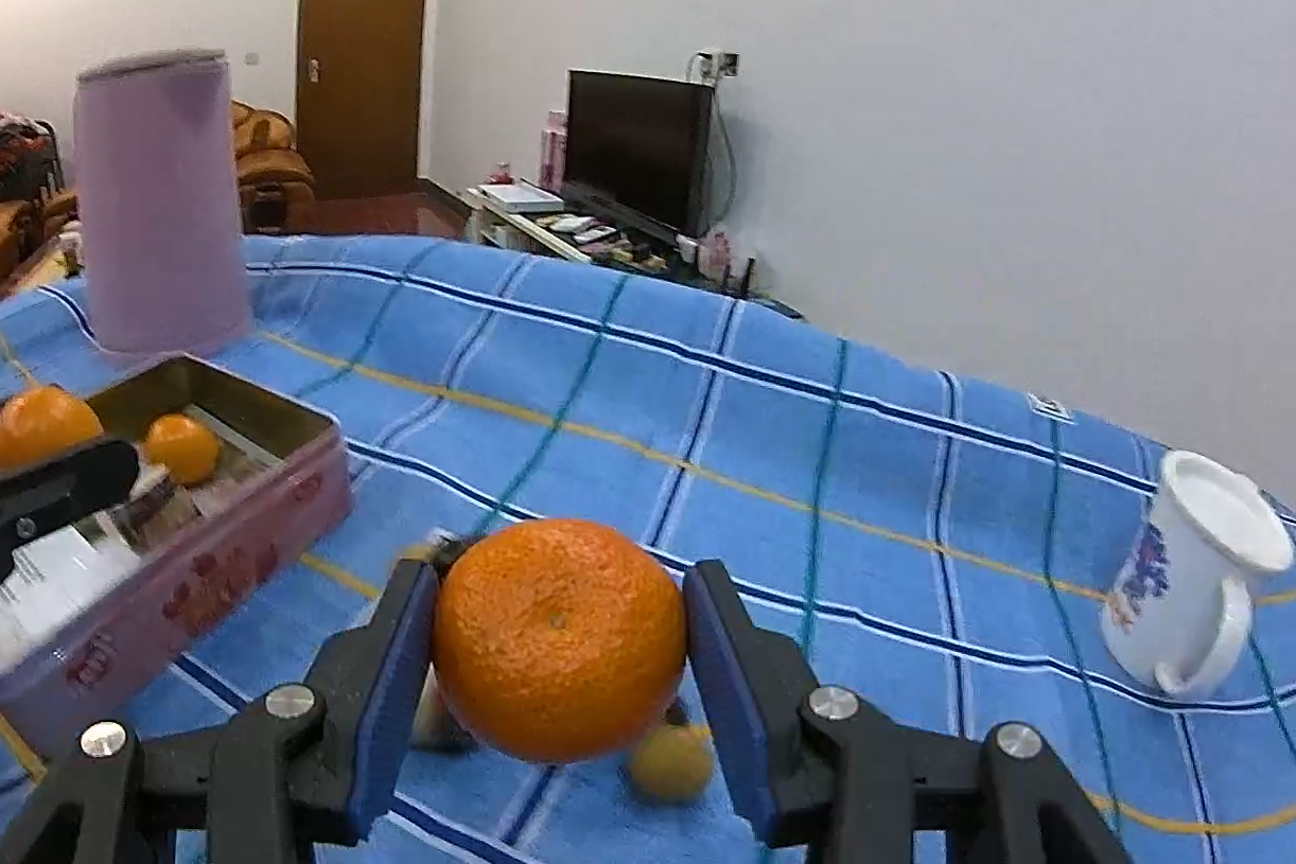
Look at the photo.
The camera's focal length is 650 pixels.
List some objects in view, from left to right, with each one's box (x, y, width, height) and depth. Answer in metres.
pink cylindrical container: [74, 51, 177, 304], 0.397 m
brown leather sofa: [231, 100, 84, 131], 3.308 m
black television: [561, 71, 153, 172], 1.924 m
small yellow-green fruit: [627, 721, 88, 84], 0.183 m

